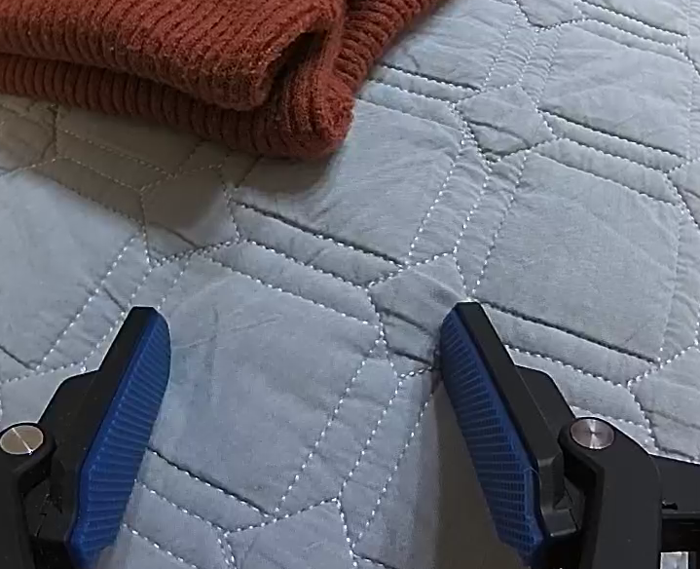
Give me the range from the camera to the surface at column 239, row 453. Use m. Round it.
0.11 m.
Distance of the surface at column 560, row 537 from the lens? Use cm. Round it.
7 cm.
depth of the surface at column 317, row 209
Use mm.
139 mm.
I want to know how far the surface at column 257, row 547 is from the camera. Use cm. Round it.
10 cm.
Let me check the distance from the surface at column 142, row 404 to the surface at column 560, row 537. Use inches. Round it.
3 in.
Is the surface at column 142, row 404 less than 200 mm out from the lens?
Yes.
